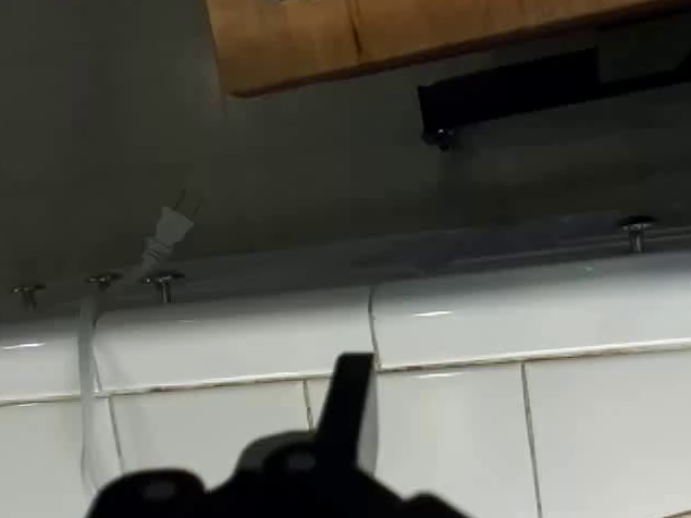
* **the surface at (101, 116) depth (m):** 1.276
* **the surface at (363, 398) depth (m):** 0.136
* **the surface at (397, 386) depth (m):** 0.395
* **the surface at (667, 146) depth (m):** 1.003
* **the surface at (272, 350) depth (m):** 0.413
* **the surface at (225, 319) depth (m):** 0.422
